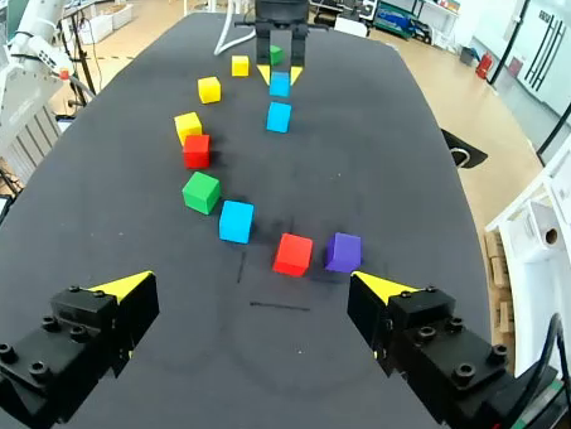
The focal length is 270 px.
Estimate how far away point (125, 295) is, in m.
0.08
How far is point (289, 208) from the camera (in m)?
0.30
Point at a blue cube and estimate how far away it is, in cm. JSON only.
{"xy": [236, 213], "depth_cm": 25.9}
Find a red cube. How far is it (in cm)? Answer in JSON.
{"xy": [295, 251], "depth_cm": 24.0}
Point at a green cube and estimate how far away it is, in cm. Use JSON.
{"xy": [202, 191], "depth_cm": 27.3}
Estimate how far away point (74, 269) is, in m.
0.23
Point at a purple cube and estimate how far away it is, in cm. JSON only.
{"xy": [343, 258], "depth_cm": 24.0}
